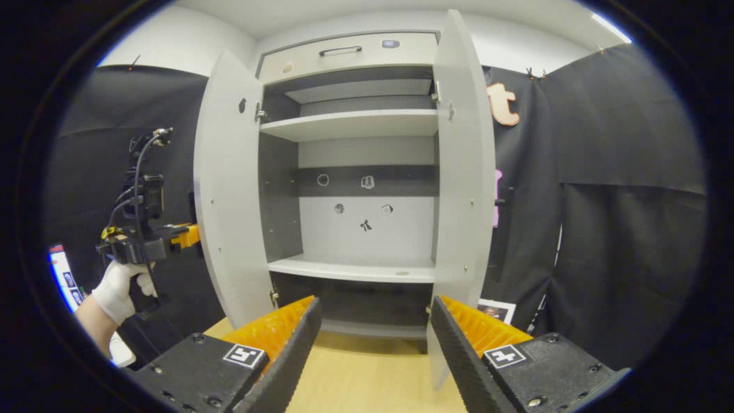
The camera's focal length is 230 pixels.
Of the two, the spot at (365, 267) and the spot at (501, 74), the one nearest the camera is the spot at (365, 267).
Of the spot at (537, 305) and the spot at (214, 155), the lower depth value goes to the spot at (214, 155).
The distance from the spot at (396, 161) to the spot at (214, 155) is 0.651 m.
